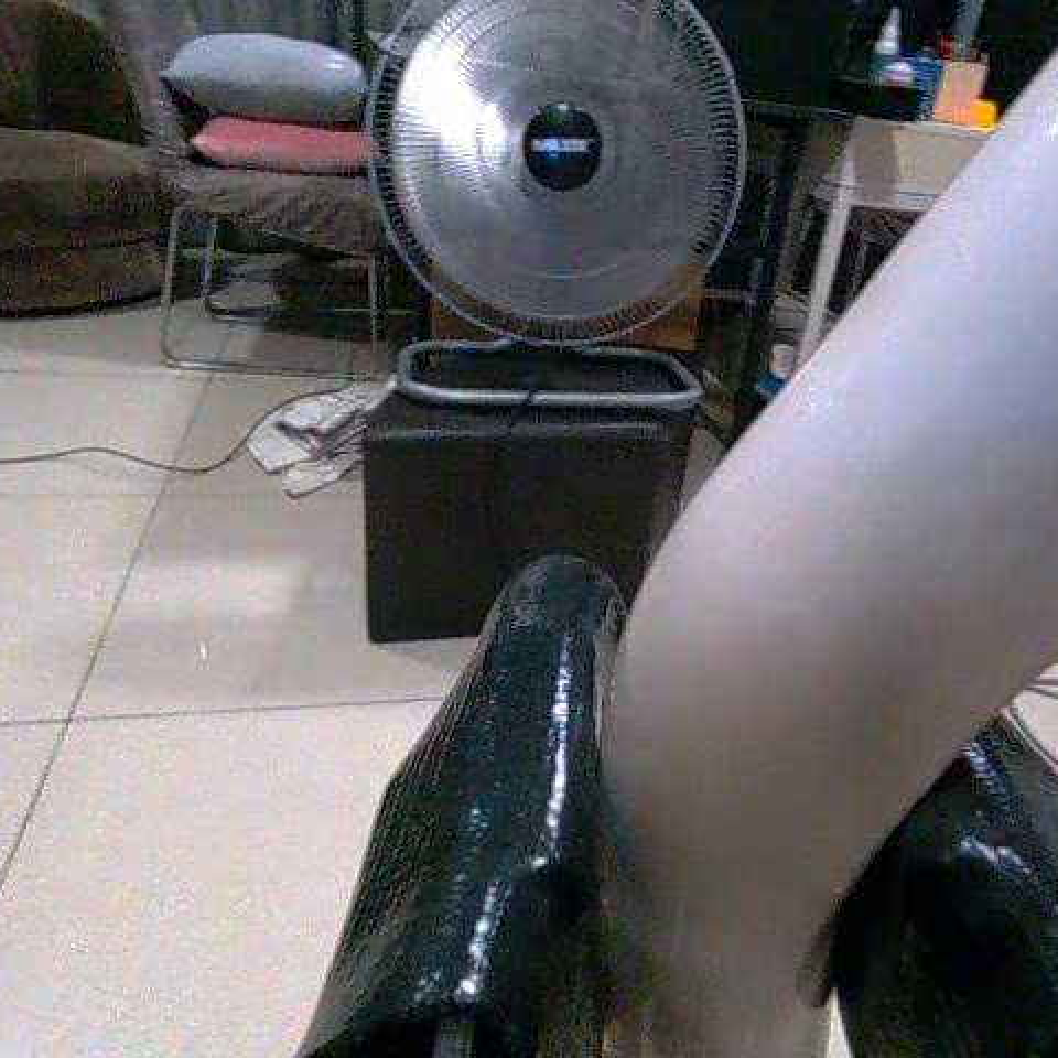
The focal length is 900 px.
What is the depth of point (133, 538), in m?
1.206
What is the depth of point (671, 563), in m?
0.063
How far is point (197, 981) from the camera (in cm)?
72.5
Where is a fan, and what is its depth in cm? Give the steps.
Pixel: (560, 137)
Endpoints: (378, 202), (737, 202)
Size in the image = 737 - 378 = 359 px
Physical size ≈ 40.5 cm
Distance from the camera = focal length × physical size / size in the image = 900 × 40.5 / 359 = 101.5 cm
